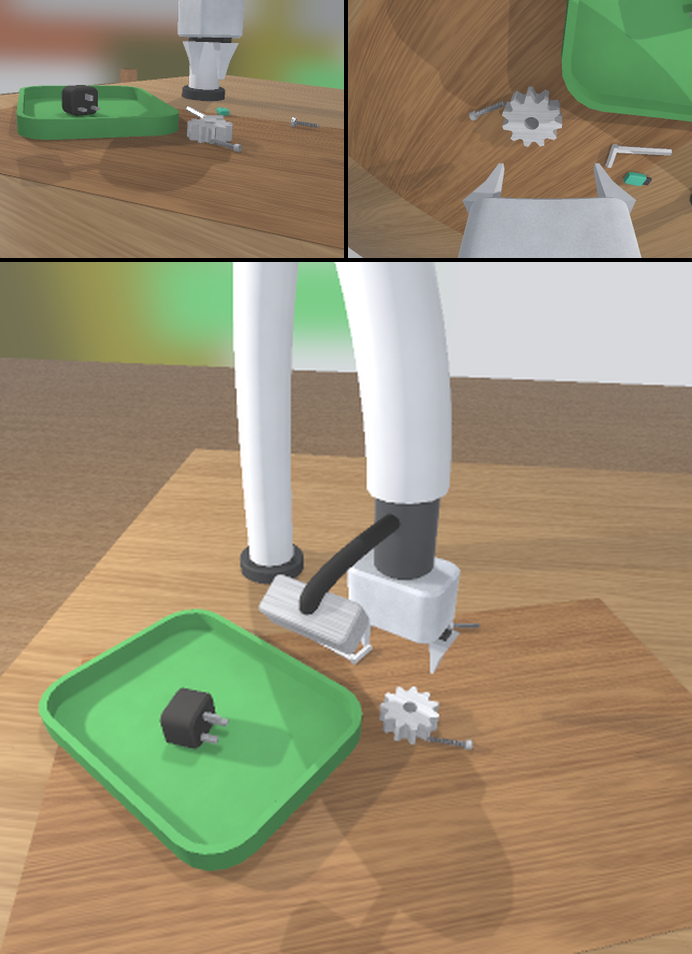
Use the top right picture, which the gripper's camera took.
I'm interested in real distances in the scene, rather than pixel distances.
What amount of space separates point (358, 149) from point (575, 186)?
36.1 centimetres

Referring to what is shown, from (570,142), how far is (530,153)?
0.166 feet

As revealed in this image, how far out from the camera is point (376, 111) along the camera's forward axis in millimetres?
264

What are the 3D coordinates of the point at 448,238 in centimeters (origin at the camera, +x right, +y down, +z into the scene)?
(-16.9, 24.5, 45.1)

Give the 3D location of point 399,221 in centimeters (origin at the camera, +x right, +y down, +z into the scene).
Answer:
(-29.0, 21.4, 44.9)

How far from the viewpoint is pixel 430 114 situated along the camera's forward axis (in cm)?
25.3

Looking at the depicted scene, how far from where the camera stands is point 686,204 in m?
0.30

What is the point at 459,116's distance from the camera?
9.78 inches

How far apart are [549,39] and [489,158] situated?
0.16m

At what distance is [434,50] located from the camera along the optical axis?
206 millimetres

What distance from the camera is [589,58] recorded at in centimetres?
18.6

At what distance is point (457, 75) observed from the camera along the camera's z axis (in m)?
0.22

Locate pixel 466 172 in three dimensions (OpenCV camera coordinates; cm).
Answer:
(-7.5, 5.9, 30.1)

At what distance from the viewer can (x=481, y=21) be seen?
0.605 feet

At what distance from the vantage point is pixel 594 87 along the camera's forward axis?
0.20m

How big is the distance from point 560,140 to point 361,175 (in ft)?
1.30
